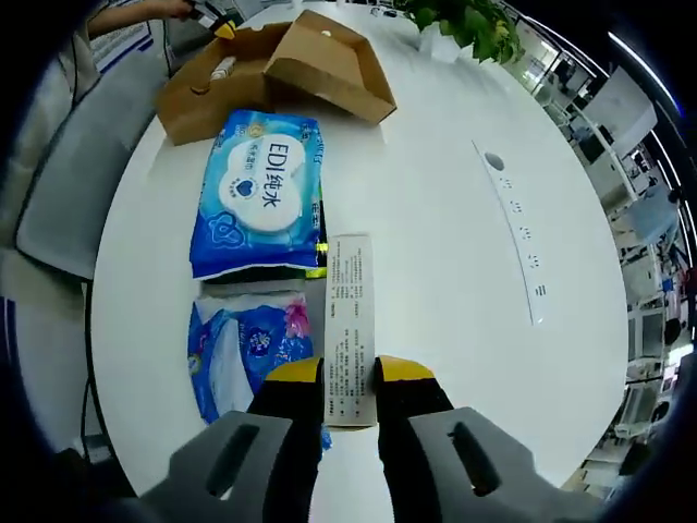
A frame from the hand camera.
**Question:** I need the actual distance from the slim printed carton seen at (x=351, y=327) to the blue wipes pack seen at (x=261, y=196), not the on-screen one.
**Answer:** 12.5 cm

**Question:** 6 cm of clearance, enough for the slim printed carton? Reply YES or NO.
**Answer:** YES

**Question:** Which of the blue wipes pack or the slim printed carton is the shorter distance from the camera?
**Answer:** the slim printed carton

